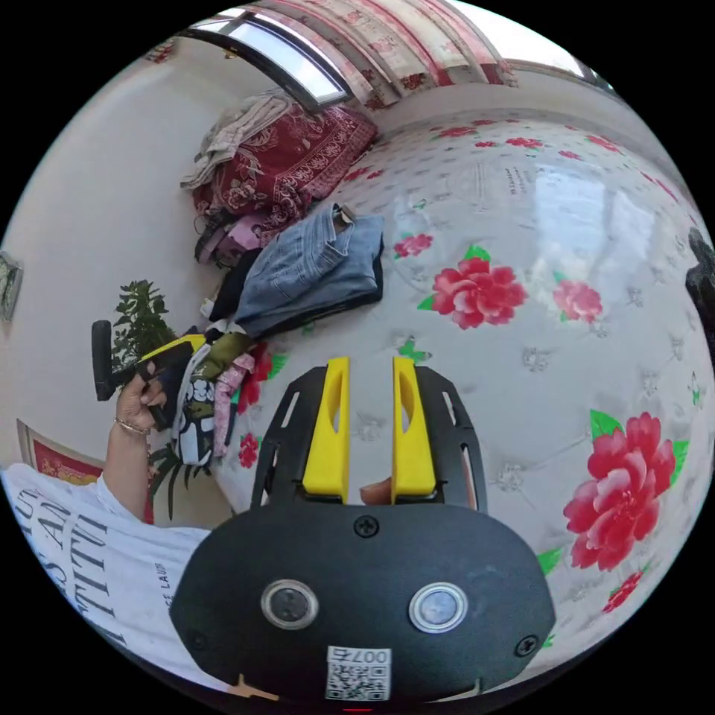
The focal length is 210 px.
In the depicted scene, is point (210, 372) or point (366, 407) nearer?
point (366, 407)

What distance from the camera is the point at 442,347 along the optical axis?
1.047 ft

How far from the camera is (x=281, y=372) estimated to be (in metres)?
0.508

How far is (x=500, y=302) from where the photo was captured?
288mm

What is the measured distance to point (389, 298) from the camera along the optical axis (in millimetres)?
414

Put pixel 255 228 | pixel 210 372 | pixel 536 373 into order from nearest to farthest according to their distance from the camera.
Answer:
pixel 536 373 < pixel 210 372 < pixel 255 228

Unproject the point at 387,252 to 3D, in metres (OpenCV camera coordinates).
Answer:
(0.070, -0.276, 0.470)

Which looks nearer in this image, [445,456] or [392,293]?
[445,456]

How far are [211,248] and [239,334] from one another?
751 millimetres

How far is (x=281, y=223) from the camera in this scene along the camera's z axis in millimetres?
871

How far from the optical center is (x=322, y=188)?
0.862 m

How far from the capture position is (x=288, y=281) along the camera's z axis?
43.1 centimetres

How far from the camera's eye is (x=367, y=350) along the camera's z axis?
0.396 metres

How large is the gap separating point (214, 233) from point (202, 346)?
2.619 ft

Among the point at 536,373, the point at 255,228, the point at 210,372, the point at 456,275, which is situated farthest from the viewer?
the point at 255,228

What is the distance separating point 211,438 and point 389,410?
0.492 m

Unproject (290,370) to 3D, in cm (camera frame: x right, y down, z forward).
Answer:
(-16.6, 1.2, 49.2)

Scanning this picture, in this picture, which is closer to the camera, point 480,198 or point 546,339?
point 546,339

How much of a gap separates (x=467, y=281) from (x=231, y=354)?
0.602 meters

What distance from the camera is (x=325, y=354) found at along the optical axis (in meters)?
0.448

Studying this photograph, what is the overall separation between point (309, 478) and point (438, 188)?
0.752 meters

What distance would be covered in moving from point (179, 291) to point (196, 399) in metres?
0.946

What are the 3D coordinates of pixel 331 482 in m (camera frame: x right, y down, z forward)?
(-0.009, 0.038, 0.061)
